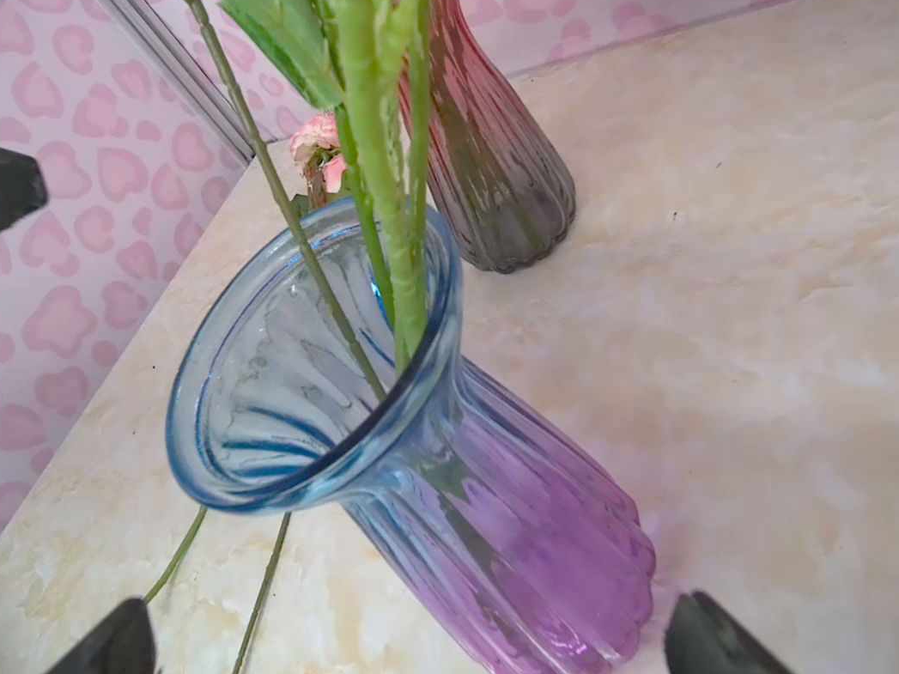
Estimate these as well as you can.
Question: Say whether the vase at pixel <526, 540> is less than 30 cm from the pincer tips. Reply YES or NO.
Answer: YES

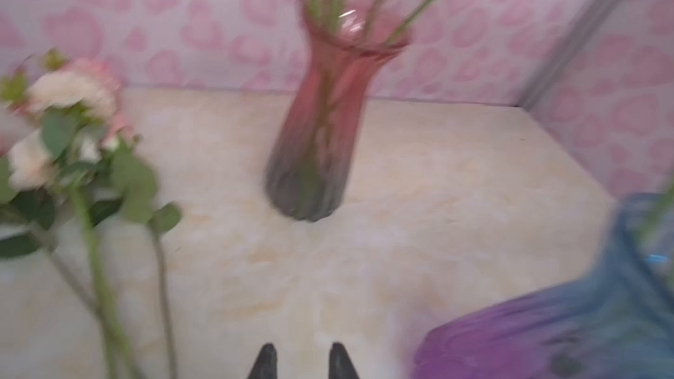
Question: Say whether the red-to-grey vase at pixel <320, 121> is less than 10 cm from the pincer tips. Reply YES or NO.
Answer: NO

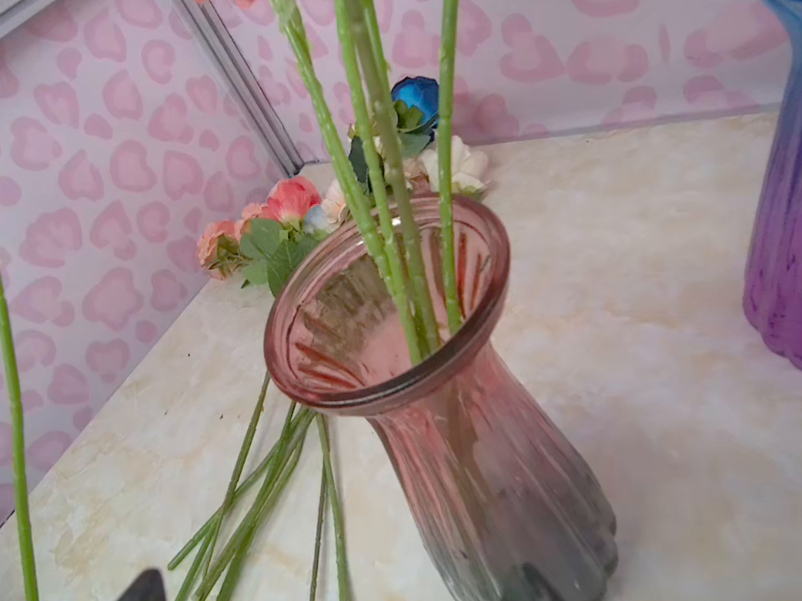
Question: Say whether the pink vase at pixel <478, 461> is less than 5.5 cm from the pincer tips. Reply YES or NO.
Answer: NO

